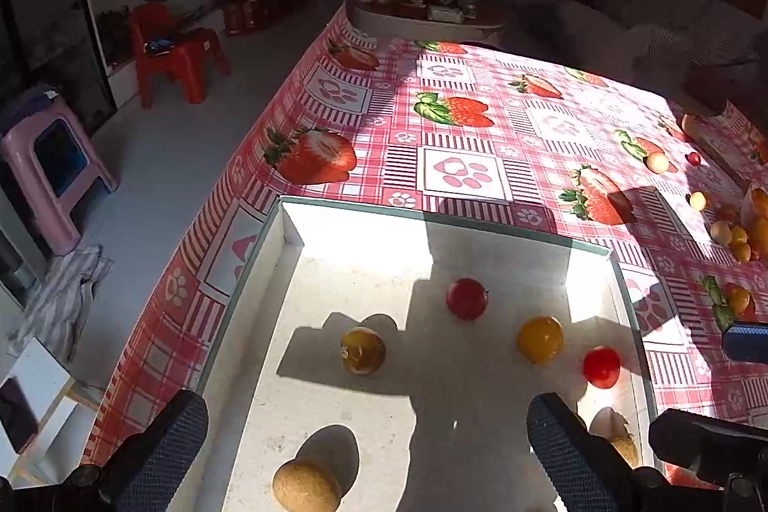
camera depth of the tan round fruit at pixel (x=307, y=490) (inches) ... 5.0
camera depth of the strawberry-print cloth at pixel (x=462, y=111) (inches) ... 14.6
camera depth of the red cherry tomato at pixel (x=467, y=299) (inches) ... 7.6
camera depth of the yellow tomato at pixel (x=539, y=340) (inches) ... 7.1
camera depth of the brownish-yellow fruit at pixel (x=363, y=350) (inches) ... 6.9
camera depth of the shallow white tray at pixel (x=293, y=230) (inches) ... 9.0
